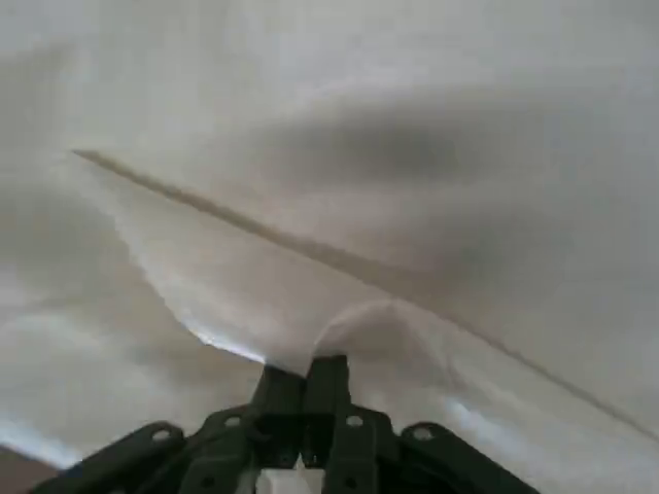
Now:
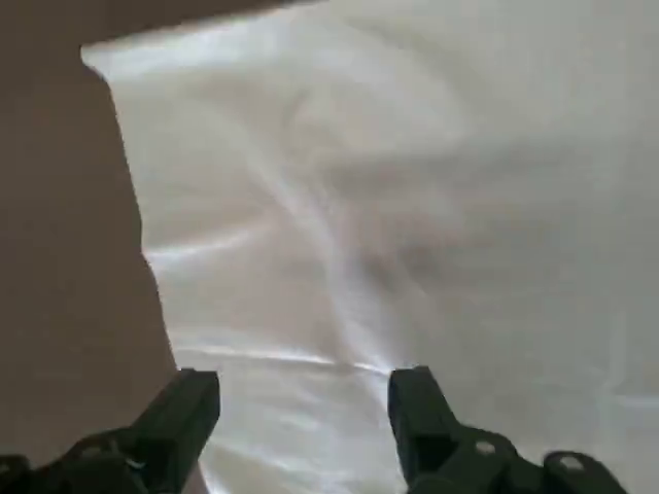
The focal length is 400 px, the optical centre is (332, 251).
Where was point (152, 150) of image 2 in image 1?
out of view
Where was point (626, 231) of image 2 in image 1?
[279, 219]
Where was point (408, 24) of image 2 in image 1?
out of view
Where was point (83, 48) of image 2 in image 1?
out of view
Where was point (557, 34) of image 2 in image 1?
out of view
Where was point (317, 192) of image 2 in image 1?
out of view
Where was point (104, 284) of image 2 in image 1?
out of view
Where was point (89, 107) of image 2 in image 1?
out of view
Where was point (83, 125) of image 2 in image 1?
out of view
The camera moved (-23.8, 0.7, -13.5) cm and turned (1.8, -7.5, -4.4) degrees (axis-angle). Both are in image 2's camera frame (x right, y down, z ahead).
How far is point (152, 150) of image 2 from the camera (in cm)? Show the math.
Match in image 1: out of view, so can't triangulate
Depth by eye ~ 40.3 cm
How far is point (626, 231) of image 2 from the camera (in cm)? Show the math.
Match in image 1: (279, 219)
Lens distortion: small
Corrected for the turn = (279, 219) rotated by (-1.8, 7.5, 4.4) degrees = (334, 230)
Parallax in x = 334 - 626 = -292 px
Pixels from centre = 334 - 332 = 2 px
Depth = (focal length * move right - pixels from centre * move ahead) / parallax = (400 * (-23.8) - 2 * (-13.5)) / (-292) = (-9520 - (-27)) / (-292) = -9493 / (-292) = 32.5 cm
